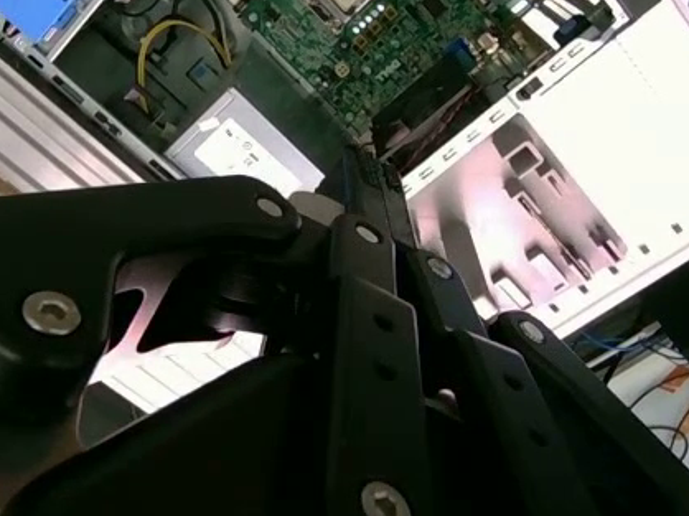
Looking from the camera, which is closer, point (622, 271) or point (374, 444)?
point (374, 444)

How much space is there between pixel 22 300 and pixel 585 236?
2.341 ft

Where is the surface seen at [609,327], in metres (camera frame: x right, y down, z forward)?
(0.729, 0.190, 1.842)

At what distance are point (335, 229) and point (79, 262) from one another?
1.94 inches

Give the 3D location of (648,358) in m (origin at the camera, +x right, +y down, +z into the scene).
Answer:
(0.793, 0.262, 1.748)

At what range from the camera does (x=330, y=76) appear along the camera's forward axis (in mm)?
612

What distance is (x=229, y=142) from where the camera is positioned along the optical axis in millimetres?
498

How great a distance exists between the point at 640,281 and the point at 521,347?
2.344ft

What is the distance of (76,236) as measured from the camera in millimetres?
86

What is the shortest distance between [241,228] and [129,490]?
0.165 ft

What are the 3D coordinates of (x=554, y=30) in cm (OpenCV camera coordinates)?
(16.6, -18.1, 51.7)

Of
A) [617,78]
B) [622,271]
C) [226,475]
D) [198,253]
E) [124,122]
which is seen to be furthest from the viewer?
[622,271]

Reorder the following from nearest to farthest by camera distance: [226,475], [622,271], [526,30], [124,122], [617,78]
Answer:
[226,475]
[124,122]
[526,30]
[617,78]
[622,271]

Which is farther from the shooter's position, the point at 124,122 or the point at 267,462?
the point at 124,122

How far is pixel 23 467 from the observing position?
69 mm

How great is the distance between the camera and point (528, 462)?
8.1 cm

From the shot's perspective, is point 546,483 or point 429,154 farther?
point 429,154

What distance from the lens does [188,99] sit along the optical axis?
633 millimetres

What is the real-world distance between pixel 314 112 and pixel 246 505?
0.590 m

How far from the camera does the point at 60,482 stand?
2.38 inches

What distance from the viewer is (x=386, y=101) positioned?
0.626 m

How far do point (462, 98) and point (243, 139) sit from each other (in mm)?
168

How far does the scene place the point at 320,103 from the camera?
2.059 feet
